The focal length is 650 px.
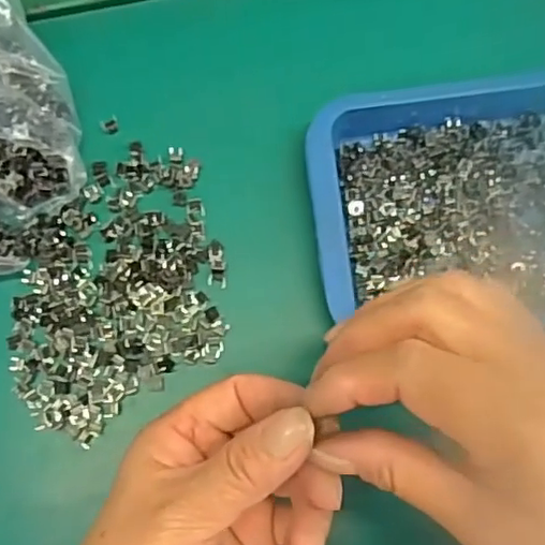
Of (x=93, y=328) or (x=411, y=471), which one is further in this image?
(x=93, y=328)

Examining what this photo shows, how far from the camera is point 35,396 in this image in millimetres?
300

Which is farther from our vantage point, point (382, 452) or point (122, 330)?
point (122, 330)

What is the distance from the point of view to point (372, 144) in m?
0.332

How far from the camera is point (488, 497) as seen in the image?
7.63 inches

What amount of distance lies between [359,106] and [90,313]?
160 millimetres

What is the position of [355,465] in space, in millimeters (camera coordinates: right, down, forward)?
(27, 64, 209)

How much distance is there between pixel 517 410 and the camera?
18.3cm

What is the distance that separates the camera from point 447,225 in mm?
322

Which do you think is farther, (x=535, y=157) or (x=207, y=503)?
(x=535, y=157)

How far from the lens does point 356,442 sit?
21.0 centimetres

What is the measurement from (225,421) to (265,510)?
0.045 m

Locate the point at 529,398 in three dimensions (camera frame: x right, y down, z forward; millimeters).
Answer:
(73, 37, 186)

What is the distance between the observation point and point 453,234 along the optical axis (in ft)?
1.054

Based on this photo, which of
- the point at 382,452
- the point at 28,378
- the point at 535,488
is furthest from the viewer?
the point at 28,378

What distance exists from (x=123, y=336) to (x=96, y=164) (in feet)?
0.288

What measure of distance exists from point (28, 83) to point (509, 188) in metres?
0.235

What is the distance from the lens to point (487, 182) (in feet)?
1.076

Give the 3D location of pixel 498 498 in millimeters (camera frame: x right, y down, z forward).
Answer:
(68, 68, 192)

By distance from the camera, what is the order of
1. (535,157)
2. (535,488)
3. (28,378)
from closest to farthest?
1. (535,488)
2. (28,378)
3. (535,157)

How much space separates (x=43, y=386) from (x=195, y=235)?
0.338 feet

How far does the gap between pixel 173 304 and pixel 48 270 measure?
0.063 metres

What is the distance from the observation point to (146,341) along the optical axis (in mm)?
308
